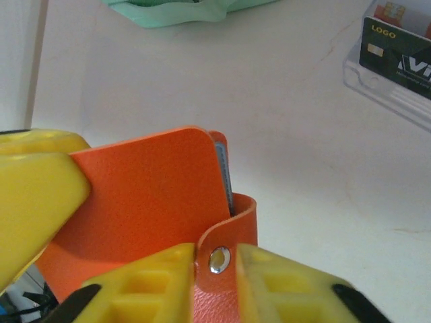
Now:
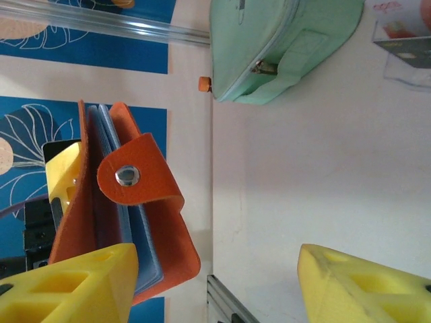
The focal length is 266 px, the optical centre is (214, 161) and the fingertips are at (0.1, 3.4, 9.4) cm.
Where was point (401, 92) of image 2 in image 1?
[335, 83]
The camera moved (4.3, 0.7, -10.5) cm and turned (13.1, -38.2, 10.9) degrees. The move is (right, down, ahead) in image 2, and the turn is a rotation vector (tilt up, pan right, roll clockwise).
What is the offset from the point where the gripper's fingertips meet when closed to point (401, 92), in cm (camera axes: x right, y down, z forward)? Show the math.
In image 1: (335, 83)
Lens distortion: small
Corrected for the turn = (335, 83) rotated by (-13.1, 38.2, -10.9) degrees = (655, 48)
Parallax in x = 655 - 401 = 254 px
Pixels from centre = 655 - 214 = 441 px
Depth = (focal length × move right - pixels from centre × move ahead) / parallax = (266 × 4.3 - 441 × (-10.5)) / 254 = (1143.8 - (-4630.5)) / 254 = 5774.3 / 254 = 22.7 cm
Right of the camera ≈ 16.2 cm
Down from the camera ≈ -6.0 cm
From the fingertips = (right, down, depth) - fingertips = (16.2, -6.0, 22.7) - (0.1, 3.4, 9.4) = (16.1, -9.4, 13.3) cm
Between the fingers? no
